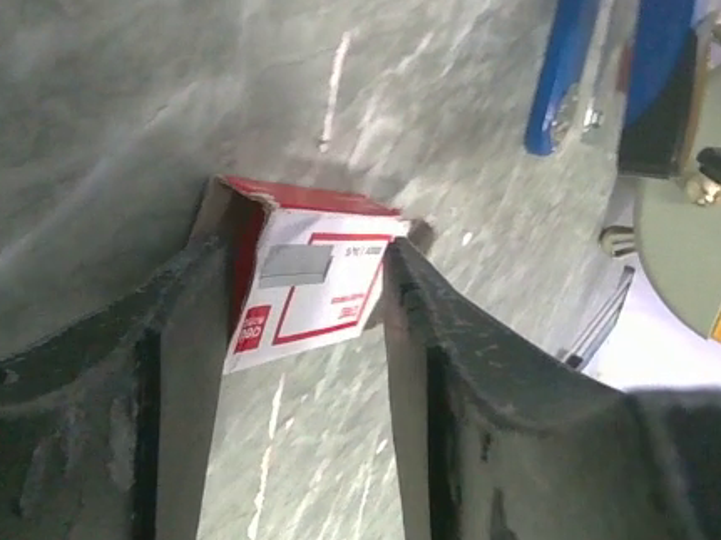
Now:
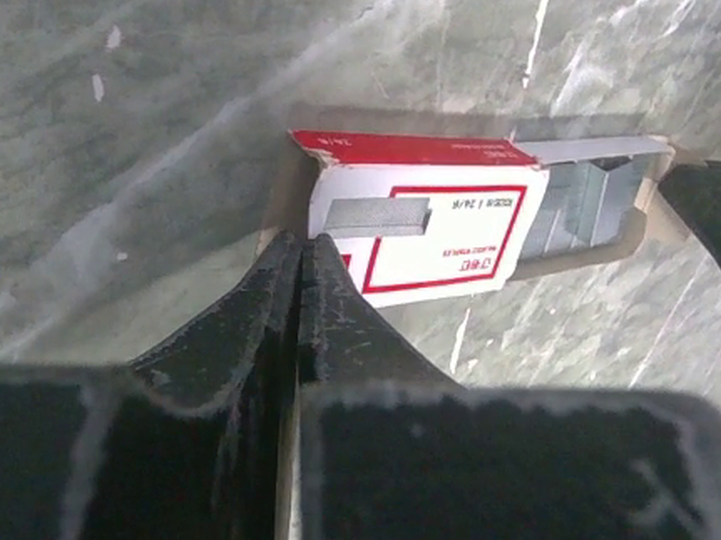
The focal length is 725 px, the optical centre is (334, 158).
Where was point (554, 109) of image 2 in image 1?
[351, 165]
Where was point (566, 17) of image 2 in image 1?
[358, 76]
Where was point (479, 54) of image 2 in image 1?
[278, 129]
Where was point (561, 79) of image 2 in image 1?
[356, 136]
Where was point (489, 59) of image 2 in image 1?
[288, 132]
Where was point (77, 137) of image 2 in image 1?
out of view
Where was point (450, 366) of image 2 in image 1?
[270, 433]
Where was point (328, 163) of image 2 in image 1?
moved
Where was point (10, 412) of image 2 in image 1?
on the gripper
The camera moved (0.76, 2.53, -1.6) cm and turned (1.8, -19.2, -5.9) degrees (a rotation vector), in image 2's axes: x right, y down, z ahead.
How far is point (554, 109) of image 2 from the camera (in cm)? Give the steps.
Same point in image 1: (351, 165)
Lens distortion: small
Without the rotation = (351, 165) rotated by (-1.8, 19.2, 5.9) degrees = (603, 204)
Disparity in y = 204 - 109 = 95 px
Pixels from centre = 204 - 158 = 46 px
Depth = (focal length * move down - pixels from centre * move ahead) / disparity = (725 * 2.53 - 46 * (-1.6)) / 95 = (1834.25 - (-73.6)) / 95 = 1907.85 / 95 = 20.1 cm
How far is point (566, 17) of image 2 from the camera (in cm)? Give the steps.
Same point in image 1: (358, 76)
Lens distortion: small
Without the rotation = (358, 76) rotated by (-1.8, 19.2, 5.9) degrees = (621, 110)
Disparity in y = 110 - 17 = 93 px
Pixels from centre = 110 - 158 = -48 px
Depth = (focal length * move down - pixels from centre * move ahead) / disparity = (725 * 2.53 - (-48) * (-1.6)) / 93 = (1834.25 - 76.8) / 93 = 1757.45 / 93 = 18.9 cm
